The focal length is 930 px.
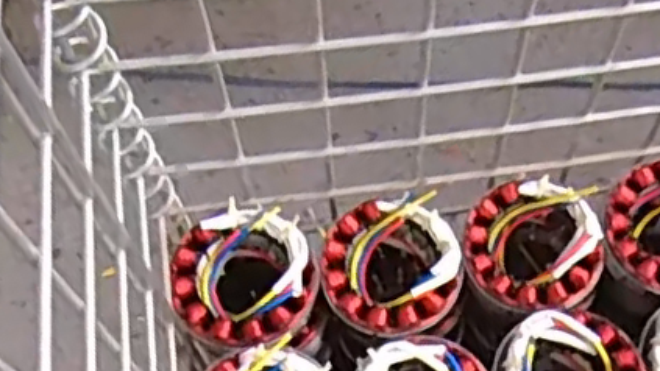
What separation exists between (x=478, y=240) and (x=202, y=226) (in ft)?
0.549

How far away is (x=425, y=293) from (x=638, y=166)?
16.4 cm

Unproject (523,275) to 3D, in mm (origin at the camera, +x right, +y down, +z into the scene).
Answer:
(138, 64, 654)

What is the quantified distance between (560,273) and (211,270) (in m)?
0.212

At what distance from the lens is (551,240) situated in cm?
62.8

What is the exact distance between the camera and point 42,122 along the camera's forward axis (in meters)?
0.353

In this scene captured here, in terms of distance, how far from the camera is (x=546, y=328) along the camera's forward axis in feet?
1.740

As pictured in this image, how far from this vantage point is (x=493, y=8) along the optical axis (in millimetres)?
1255

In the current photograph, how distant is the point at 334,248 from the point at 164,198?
0.105m

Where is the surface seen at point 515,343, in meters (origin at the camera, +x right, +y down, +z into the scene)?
(0.106, 0.090, 0.523)

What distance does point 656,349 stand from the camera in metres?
0.533

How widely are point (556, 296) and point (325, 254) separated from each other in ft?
0.468

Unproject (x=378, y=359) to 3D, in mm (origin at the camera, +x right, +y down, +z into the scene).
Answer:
(27, 98, 519)

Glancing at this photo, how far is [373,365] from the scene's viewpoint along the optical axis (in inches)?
20.47

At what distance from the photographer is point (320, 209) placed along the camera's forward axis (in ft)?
1.977

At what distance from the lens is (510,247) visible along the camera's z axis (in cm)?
65.0

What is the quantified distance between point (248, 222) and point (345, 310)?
0.258 feet

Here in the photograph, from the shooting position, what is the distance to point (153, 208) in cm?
55.9
